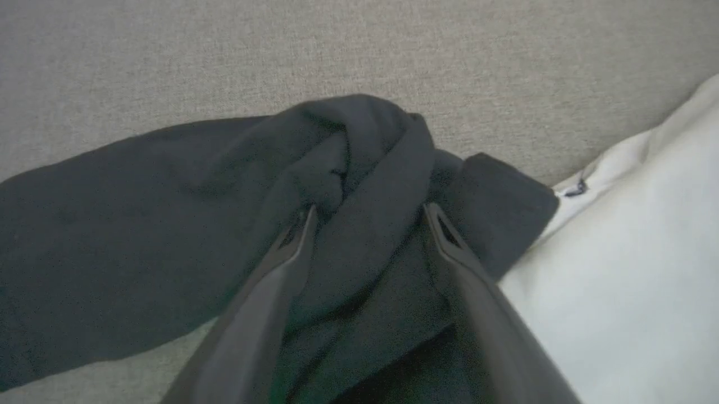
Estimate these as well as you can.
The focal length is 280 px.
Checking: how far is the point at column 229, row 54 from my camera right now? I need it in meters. 0.140 meters.
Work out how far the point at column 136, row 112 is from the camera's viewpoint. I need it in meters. 0.133 meters.
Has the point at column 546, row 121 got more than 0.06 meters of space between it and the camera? Yes.
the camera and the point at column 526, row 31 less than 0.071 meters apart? No.
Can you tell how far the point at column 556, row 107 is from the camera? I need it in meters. 0.132 meters.
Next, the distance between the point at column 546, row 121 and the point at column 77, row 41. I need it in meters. 0.257 meters.
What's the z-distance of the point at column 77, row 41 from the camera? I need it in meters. 0.147 meters.
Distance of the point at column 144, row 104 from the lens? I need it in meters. 0.134 meters.
